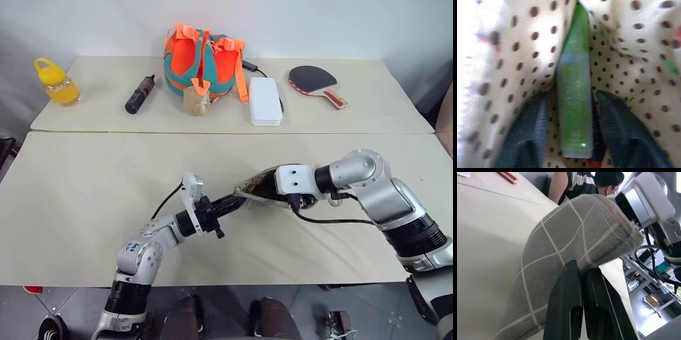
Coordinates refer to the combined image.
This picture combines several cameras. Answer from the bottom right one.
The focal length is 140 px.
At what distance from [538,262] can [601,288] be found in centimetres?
6.7

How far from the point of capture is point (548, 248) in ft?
0.399

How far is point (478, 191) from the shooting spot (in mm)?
253

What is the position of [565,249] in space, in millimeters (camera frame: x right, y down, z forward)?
(-2, -6, 112)

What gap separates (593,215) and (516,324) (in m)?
0.088

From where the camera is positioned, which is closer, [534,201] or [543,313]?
[543,313]

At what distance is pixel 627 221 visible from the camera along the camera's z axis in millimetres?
66

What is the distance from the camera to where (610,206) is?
78 millimetres

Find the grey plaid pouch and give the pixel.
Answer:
(572, 242)

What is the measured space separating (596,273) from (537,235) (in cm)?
9.6

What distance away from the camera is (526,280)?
113mm

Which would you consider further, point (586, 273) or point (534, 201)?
point (534, 201)

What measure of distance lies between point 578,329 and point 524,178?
0.758 meters

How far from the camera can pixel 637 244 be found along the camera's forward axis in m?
0.066

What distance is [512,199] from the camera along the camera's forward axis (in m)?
0.337

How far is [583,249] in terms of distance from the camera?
7.8 cm

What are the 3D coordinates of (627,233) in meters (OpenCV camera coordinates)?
(0.028, -0.011, 0.065)

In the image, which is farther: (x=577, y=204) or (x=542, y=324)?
(x=577, y=204)
